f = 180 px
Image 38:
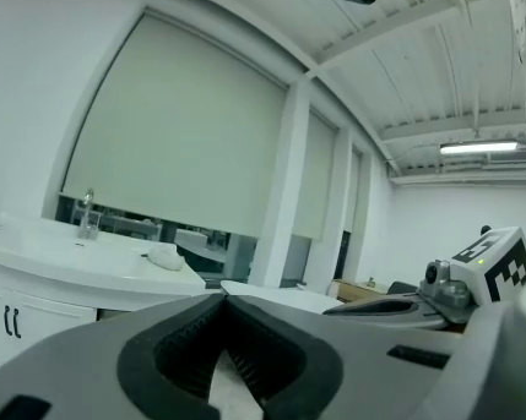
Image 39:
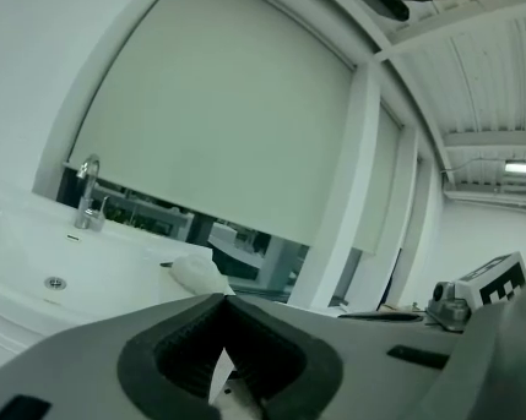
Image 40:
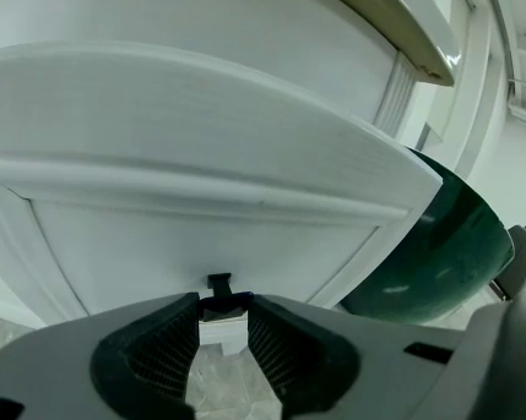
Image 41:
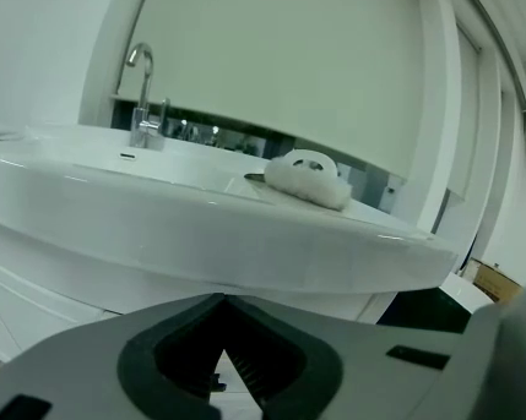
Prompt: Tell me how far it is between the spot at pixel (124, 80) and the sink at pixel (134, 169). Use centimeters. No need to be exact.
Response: 51cm

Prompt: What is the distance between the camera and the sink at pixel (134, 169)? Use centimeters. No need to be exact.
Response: 36cm

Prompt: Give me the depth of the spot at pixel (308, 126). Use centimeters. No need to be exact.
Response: 76cm

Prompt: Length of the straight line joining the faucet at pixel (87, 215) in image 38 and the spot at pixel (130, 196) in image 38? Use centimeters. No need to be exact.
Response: 34cm

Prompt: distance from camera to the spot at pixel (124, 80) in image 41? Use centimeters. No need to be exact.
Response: 51cm

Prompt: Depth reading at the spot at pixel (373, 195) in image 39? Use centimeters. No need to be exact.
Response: 171cm

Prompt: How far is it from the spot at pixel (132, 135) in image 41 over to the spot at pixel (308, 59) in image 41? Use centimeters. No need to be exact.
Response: 76cm

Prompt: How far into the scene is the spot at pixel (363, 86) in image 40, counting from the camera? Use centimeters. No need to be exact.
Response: 15cm

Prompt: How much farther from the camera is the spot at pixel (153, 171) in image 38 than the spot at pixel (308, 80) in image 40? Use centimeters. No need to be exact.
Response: 92cm

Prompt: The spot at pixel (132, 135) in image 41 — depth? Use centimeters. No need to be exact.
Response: 40cm

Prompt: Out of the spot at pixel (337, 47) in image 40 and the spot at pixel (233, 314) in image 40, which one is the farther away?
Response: the spot at pixel (337, 47) in image 40

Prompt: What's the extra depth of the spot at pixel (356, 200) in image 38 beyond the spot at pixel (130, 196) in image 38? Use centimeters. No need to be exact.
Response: 198cm

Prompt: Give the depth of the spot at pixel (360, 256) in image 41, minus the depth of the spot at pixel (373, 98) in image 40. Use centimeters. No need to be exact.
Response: -2cm

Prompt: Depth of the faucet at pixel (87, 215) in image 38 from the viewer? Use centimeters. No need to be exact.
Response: 64cm

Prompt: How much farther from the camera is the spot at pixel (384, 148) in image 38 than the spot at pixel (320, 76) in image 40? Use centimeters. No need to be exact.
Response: 279cm

